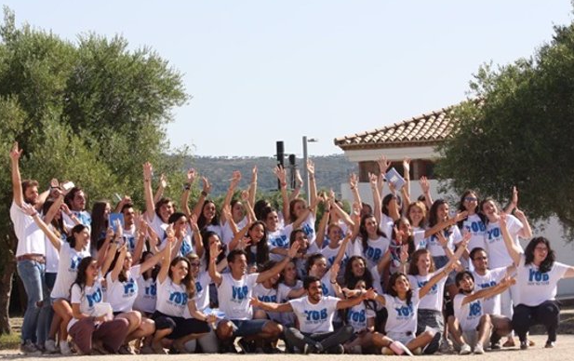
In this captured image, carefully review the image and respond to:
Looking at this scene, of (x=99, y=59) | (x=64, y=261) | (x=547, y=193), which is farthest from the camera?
(x=99, y=59)

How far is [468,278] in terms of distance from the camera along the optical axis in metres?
15.3

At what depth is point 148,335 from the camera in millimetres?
14897

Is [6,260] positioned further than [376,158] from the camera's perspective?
No

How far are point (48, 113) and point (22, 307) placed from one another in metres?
7.34

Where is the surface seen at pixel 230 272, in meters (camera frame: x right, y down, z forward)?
(-0.64, 1.03, 15.37)

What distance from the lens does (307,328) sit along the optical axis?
1502 cm

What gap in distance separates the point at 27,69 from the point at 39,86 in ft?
1.40

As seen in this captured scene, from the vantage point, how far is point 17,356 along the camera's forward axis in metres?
14.6

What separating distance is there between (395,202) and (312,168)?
58.1 inches

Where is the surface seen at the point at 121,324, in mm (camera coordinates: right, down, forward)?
(-1759, 1527, 14516)

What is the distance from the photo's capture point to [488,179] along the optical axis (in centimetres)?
2652

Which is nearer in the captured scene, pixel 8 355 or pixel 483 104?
pixel 8 355

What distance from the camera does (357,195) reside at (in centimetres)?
1624

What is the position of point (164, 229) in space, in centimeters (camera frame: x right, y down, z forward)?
(-142, 57, 1581)

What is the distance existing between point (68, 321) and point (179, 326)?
1.29 m

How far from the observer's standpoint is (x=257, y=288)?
15524 mm

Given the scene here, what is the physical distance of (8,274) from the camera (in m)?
26.4

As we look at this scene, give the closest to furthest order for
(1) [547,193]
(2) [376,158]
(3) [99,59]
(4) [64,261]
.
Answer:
(4) [64,261], (1) [547,193], (3) [99,59], (2) [376,158]

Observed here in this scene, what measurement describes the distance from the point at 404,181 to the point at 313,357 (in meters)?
3.90

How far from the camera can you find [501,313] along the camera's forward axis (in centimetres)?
1573

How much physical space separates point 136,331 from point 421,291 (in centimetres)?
315

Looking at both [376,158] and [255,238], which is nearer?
[255,238]
